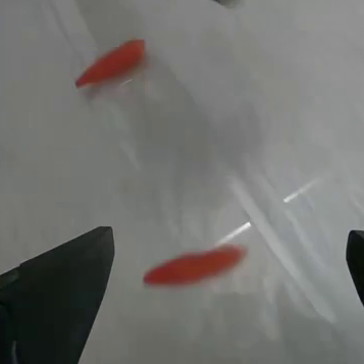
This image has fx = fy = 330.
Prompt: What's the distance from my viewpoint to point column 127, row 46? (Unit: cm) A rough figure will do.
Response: 24

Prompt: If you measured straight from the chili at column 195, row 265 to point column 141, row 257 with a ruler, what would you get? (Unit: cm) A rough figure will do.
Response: 3

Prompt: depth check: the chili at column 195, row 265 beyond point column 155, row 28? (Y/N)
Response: N

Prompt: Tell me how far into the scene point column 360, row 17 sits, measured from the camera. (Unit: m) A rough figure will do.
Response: 0.24

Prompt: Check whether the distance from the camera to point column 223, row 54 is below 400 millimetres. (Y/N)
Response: Y

